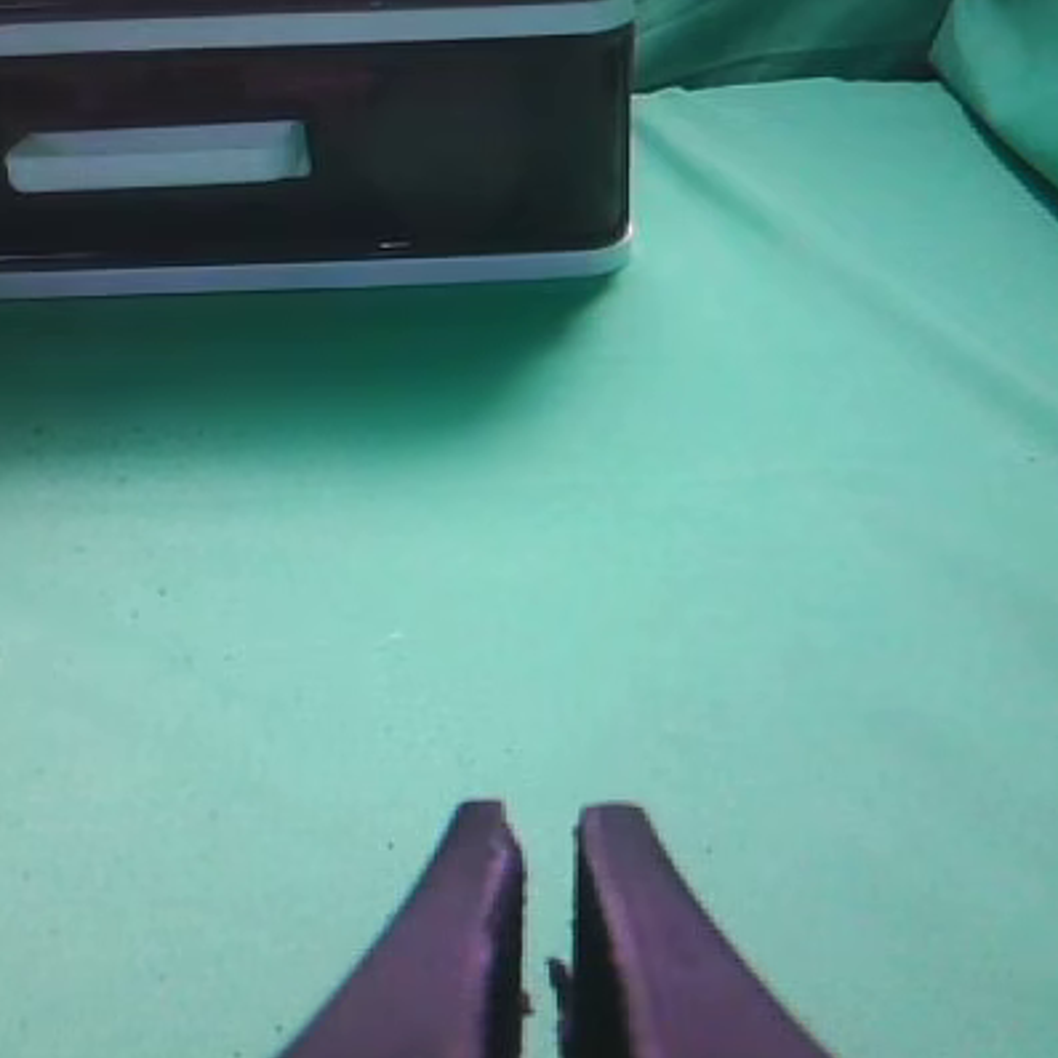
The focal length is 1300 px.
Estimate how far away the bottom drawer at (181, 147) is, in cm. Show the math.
Real size ≈ 8.3 cm
Opposite edges: (177, 53), (187, 287)
Size in pixels = √((187 - 177)² + (287 - 53)²) = 234 px
Distance = focal length · real size / size in pixels = 1300 · 8.3 / 234 = 46.1 cm
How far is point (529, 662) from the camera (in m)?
0.32
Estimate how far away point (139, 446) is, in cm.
41.0
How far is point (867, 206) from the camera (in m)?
0.52
